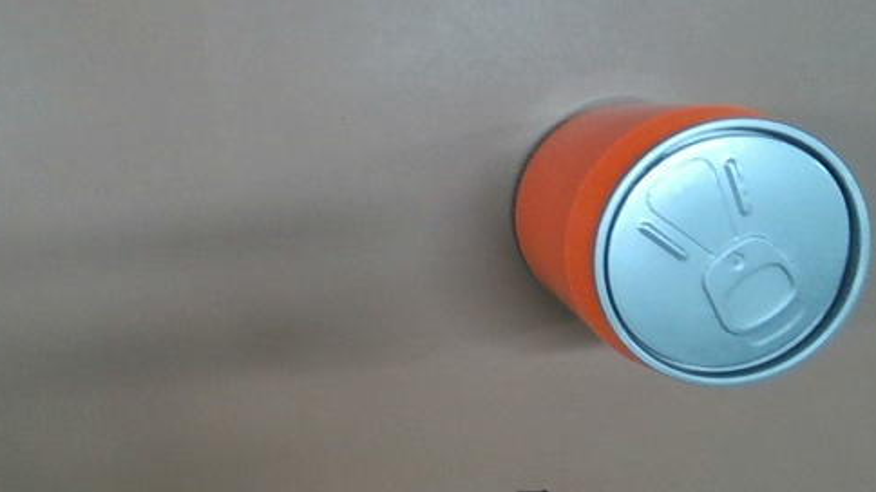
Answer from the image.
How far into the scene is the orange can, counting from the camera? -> It's 16 inches away.
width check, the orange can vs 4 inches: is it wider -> Yes
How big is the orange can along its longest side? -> It's about 10 inches long.
